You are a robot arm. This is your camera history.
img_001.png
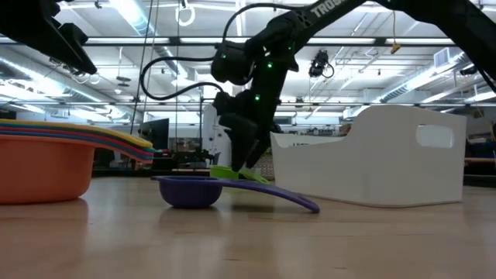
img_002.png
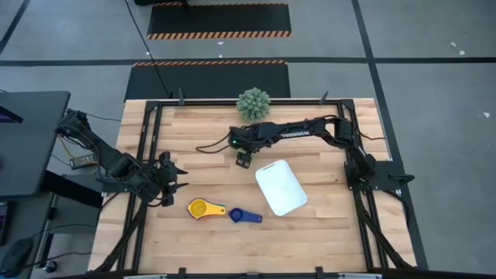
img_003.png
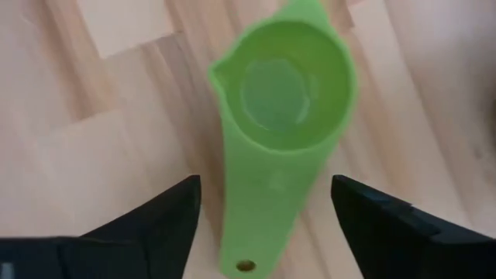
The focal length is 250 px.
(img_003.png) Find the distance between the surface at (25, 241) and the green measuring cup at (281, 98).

10.9 centimeters

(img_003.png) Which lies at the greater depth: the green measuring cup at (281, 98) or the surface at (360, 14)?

The surface at (360, 14)

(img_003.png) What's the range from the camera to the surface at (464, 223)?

15.4 centimeters

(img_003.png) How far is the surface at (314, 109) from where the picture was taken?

12.3 centimeters

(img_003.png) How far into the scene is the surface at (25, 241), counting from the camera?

3.5 centimeters

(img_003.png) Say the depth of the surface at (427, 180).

15.2 centimeters

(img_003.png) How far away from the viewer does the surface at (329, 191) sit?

14.5 centimeters

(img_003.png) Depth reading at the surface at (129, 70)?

13.2 centimeters

